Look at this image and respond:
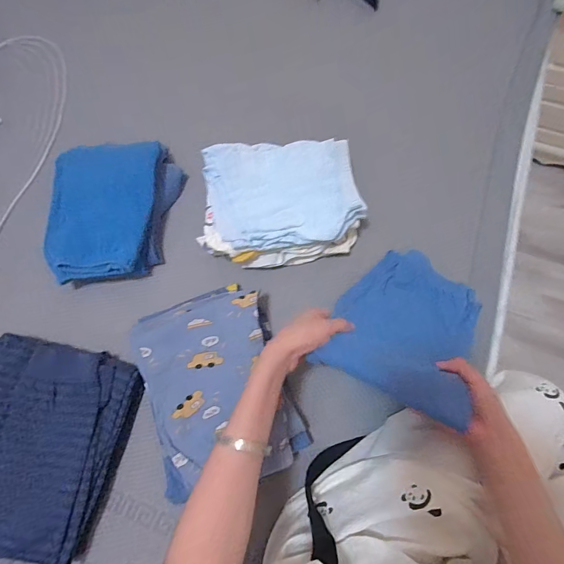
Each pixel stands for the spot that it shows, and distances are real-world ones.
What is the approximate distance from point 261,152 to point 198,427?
1.447 feet

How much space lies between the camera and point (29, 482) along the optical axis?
469 mm

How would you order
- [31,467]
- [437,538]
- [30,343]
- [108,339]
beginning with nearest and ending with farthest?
[437,538] → [31,467] → [30,343] → [108,339]

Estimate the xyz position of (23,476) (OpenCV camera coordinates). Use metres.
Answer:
(-0.337, 0.254, 0.471)

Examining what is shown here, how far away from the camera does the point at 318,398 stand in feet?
1.787

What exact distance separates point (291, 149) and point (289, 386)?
0.388 m

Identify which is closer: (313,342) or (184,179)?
(313,342)

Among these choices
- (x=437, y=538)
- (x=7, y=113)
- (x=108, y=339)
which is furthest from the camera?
(x=7, y=113)

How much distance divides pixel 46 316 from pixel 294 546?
52.0 centimetres

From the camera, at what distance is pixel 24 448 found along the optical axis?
1.579 feet

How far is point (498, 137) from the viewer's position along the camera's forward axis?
0.683 meters

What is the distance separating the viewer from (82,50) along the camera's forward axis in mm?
773

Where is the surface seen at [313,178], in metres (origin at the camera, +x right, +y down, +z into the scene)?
(0.052, -0.170, 0.594)

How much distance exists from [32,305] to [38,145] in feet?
1.049

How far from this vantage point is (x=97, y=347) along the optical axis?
0.626m

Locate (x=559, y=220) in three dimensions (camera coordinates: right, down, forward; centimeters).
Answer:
(93.4, -20.6, 121.5)

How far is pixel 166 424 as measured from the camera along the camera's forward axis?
467 millimetres

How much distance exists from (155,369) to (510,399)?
493mm

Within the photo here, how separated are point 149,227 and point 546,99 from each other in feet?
3.769

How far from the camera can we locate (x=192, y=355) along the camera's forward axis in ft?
1.654

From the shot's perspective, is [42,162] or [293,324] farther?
[42,162]

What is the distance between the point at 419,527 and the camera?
402 millimetres

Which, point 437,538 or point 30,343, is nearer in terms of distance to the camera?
point 437,538
